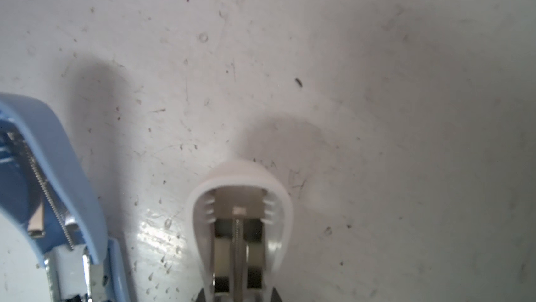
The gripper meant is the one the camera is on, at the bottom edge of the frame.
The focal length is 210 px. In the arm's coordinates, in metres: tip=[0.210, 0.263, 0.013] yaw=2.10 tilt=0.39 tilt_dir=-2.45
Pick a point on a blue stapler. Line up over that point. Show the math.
Blue stapler: pixel (3, 143)
Spot straight below the gripper: (235, 297)
Error right in the picture ~ -0.072 m
Error up in the picture ~ 0.062 m
Picture right, in the arm's axes = (cos(yaw), sin(yaw)) = (cos(2.10), sin(2.10)) = (-0.505, 0.863)
Picture up, in the arm's axes = (-sin(yaw), cos(yaw)) = (-0.863, -0.505)
Move = error right * picture right + error up * picture up = -0.072 * (-0.505, 0.863) + 0.062 * (-0.863, -0.505) = (-0.017, -0.093) m
Target = tip + move = (0.210, 0.263) + (-0.017, -0.093) = (0.193, 0.170) m
Length of the move = sqrt((-0.017)**2 + (-0.093)**2) = 0.095 m
Lined up to begin with (within 0.02 m)? 0.095 >= 0.02, so no
